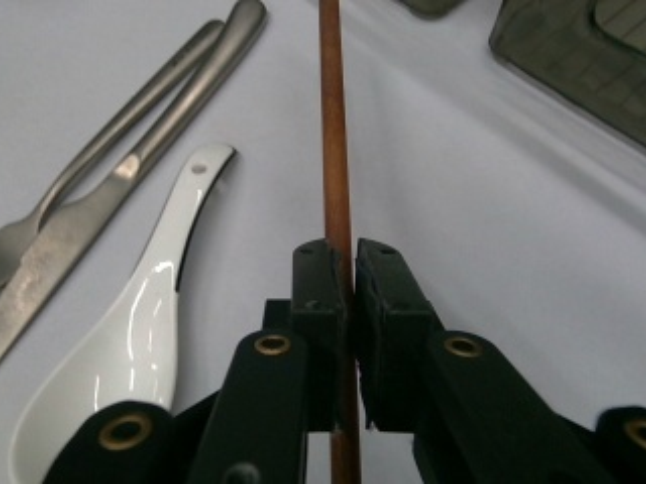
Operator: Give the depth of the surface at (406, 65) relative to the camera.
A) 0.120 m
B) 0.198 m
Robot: B
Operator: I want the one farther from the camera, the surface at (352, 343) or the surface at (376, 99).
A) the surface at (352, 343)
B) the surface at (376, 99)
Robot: B
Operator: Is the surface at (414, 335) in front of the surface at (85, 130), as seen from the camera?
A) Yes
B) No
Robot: A
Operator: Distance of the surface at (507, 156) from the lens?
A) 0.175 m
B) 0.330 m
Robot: A
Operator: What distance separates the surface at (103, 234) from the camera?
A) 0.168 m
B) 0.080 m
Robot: A
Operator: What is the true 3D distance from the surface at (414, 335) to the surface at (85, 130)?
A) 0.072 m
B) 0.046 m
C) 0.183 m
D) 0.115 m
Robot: C
